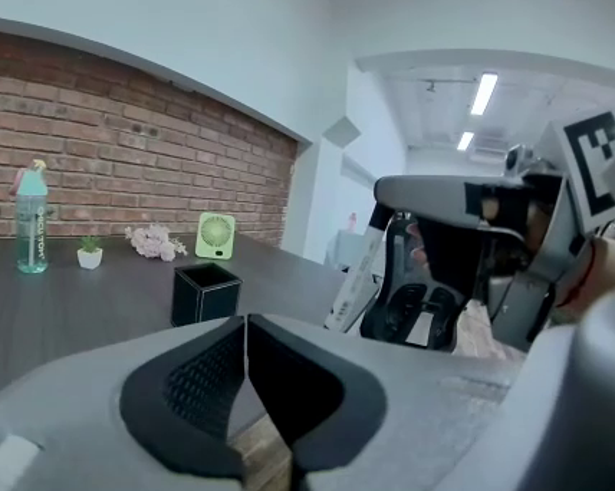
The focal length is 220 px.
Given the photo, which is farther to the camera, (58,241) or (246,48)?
(246,48)

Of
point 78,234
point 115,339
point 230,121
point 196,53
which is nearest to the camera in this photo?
point 115,339

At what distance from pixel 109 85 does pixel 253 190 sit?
0.935m

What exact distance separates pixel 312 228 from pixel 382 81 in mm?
2969

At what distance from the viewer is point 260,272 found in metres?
0.734

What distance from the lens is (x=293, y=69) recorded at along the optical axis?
3.522 ft

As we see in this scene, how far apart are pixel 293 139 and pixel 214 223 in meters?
1.053

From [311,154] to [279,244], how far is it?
2.372 feet

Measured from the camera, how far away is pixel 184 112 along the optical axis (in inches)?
28.63

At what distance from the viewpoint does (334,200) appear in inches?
72.12

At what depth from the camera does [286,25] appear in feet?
2.981

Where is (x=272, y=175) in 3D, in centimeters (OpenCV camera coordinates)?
(-22.4, -46.4, 137.8)

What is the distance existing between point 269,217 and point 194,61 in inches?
41.41

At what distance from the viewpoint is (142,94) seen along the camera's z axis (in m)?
0.544

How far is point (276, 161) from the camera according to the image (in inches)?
54.16

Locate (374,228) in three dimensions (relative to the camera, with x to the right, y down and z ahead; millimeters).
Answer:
(53, -12, 176)

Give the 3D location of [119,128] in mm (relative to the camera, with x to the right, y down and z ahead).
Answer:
(-669, -419, 521)

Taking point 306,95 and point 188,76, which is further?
point 306,95

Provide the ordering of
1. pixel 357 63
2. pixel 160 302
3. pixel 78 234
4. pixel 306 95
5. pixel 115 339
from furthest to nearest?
pixel 357 63 → pixel 306 95 → pixel 78 234 → pixel 160 302 → pixel 115 339

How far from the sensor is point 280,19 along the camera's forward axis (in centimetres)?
85.3

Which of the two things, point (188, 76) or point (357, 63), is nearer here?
point (188, 76)

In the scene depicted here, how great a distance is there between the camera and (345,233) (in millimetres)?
2253

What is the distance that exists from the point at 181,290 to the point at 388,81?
406.3 cm
